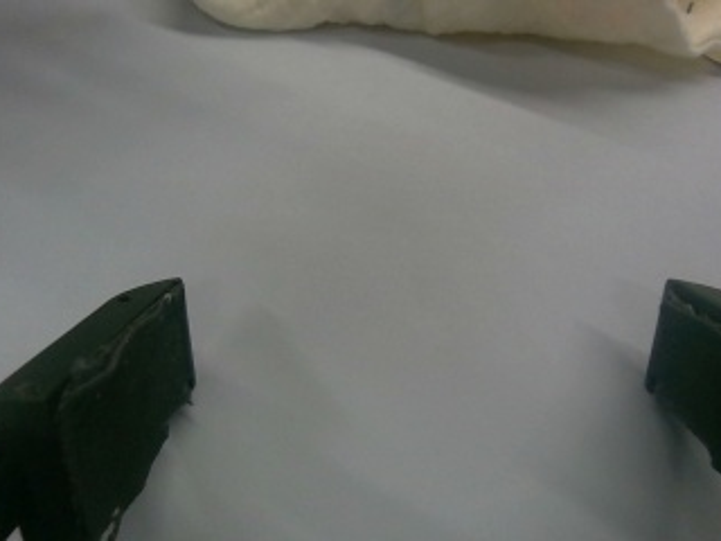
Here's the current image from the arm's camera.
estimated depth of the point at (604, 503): 9 centimeters
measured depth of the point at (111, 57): 17 centimeters
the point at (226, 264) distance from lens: 12 centimeters
